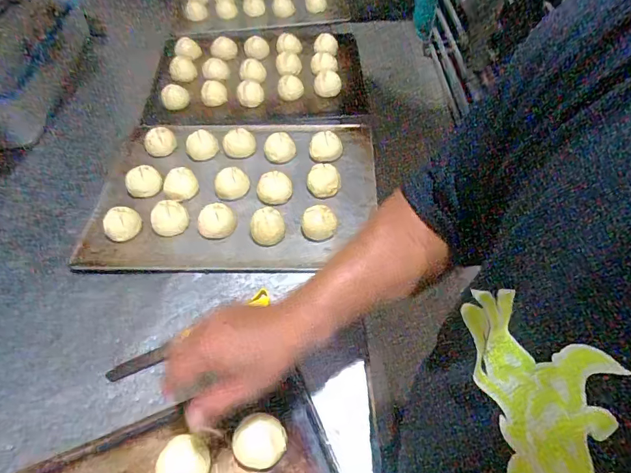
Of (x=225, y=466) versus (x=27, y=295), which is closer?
(x=225, y=466)

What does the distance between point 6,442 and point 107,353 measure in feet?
0.435

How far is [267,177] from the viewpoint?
2.291ft

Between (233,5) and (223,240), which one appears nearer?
(223,240)

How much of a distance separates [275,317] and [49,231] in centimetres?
46.9

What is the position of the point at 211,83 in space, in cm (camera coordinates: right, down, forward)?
(-20.9, -30.8, 86.9)

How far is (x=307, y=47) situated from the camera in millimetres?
978

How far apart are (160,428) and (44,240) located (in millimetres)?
369

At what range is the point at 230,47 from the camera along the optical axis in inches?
38.20

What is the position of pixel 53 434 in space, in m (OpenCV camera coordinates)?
(-0.300, 0.227, 0.502)

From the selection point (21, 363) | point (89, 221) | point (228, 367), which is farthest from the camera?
point (89, 221)

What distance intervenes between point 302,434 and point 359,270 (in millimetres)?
201

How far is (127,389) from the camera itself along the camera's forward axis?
0.532m

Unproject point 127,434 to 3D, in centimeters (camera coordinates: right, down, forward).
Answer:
(-21.0, 22.2, 48.9)

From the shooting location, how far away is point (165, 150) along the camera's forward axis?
78.9 cm

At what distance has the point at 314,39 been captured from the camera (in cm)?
101.7

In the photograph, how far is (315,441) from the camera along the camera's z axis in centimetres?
47.5

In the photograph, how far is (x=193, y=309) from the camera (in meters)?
0.596

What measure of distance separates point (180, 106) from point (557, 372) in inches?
32.54

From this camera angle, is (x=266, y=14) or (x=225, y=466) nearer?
(x=225, y=466)

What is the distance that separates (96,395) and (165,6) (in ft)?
3.157

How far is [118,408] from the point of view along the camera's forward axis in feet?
1.704

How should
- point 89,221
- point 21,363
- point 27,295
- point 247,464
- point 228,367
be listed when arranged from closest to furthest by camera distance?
point 228,367, point 247,464, point 21,363, point 27,295, point 89,221
